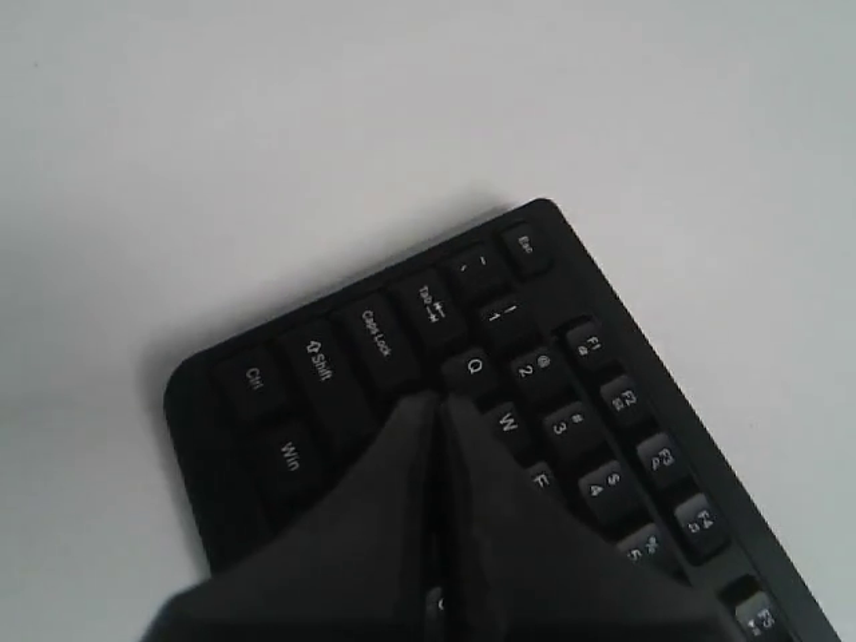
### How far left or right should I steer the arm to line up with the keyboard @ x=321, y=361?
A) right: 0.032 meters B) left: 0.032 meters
B)

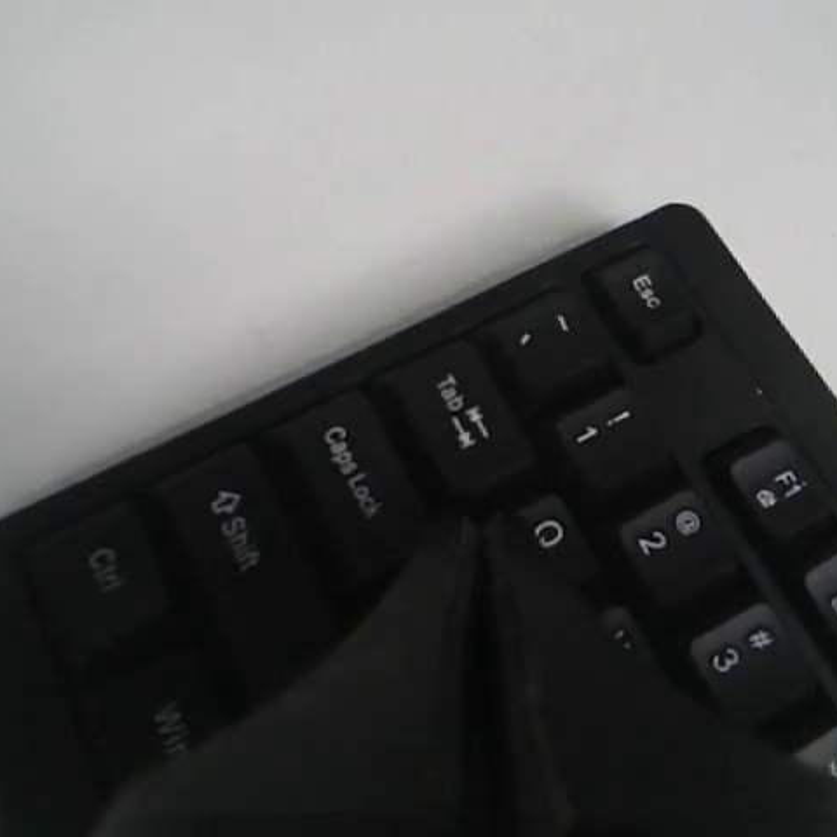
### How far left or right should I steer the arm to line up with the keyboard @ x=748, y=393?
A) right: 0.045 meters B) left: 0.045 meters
A)

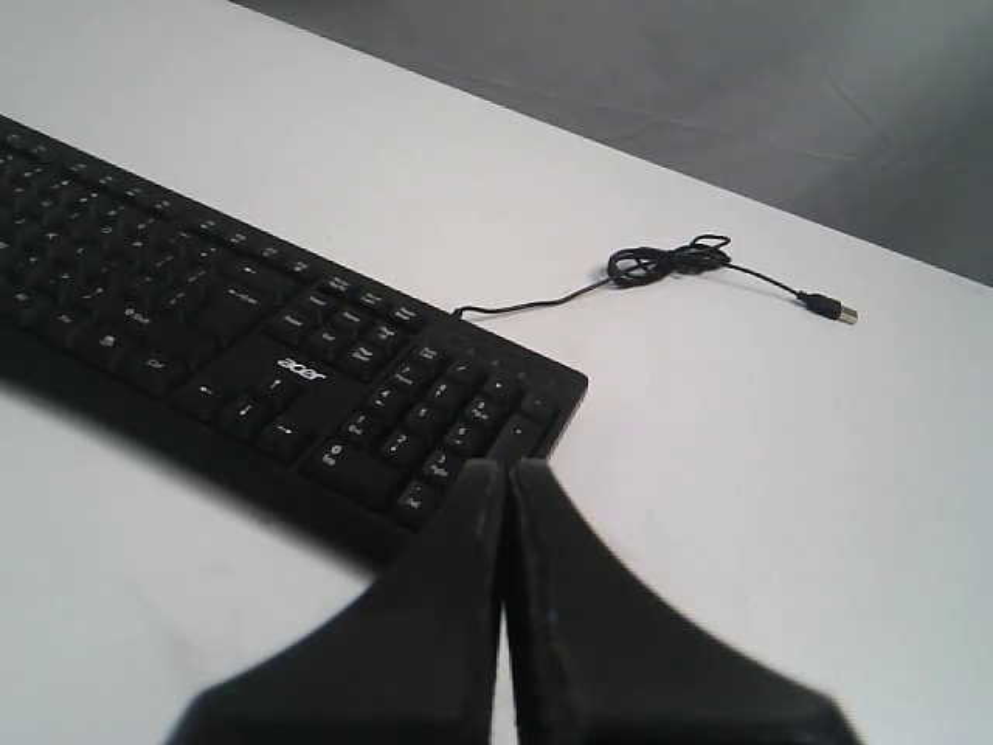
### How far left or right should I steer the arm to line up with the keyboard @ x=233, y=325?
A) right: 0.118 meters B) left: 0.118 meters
B)

